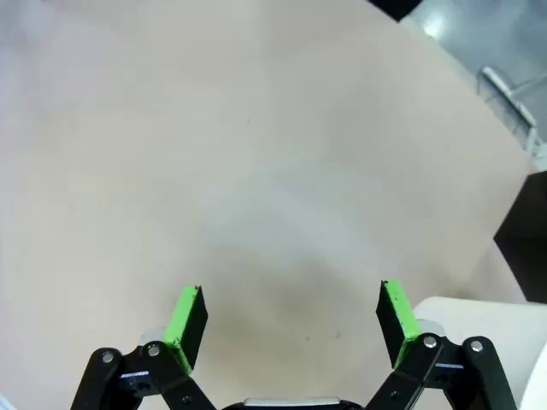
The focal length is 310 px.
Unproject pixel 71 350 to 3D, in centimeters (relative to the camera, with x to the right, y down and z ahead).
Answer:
(-18.4, 12.6, 21.9)

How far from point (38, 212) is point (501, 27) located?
243.2 centimetres

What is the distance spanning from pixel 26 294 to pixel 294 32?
0.360 m

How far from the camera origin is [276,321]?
0.243 meters

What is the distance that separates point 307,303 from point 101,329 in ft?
0.586

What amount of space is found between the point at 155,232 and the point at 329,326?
0.163 m

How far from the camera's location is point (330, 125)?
263mm

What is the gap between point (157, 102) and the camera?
247mm

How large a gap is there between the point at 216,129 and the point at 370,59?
0.551 feet

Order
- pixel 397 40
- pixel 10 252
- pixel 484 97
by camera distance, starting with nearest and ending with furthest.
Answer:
1. pixel 10 252
2. pixel 397 40
3. pixel 484 97

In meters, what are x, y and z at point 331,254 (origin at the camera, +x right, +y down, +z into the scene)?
(0.047, 0.035, 0.253)

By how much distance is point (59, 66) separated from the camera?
237 millimetres

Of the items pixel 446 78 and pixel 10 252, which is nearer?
pixel 10 252

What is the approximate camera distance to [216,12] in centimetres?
26.0

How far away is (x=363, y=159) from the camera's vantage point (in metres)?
0.264

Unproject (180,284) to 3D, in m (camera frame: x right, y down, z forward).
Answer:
(-0.075, 0.059, 0.237)

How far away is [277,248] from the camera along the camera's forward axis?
0.248 meters

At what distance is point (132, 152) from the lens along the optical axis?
0.241 metres

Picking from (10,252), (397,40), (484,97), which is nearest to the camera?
(10,252)

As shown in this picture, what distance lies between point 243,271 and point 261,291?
0.072 ft

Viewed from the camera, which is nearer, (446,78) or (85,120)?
(85,120)

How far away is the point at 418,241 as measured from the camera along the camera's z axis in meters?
0.264
